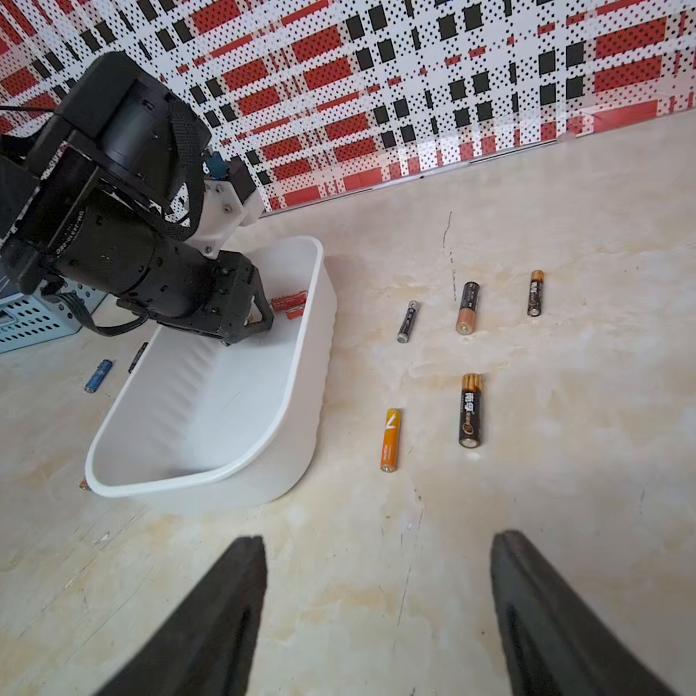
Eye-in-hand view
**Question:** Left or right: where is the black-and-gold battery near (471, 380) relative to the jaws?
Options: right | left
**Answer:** right

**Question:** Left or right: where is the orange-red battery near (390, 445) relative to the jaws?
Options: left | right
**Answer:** right

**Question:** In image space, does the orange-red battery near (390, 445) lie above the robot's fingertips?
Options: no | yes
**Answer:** yes

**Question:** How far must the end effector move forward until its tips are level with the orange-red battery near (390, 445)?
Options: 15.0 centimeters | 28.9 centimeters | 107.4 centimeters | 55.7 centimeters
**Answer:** 15.0 centimeters

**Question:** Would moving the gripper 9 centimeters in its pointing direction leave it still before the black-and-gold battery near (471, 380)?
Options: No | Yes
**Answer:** Yes

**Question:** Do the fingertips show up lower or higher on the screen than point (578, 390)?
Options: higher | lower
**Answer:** lower

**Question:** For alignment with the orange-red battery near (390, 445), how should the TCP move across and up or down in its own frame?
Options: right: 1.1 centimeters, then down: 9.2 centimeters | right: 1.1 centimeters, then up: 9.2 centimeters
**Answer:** right: 1.1 centimeters, then down: 9.2 centimeters

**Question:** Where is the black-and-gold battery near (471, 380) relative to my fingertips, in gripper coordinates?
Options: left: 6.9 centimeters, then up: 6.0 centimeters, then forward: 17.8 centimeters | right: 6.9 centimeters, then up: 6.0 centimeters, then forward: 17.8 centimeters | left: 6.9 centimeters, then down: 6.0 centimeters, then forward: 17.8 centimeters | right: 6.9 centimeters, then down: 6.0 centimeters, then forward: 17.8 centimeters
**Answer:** right: 6.9 centimeters, then down: 6.0 centimeters, then forward: 17.8 centimeters

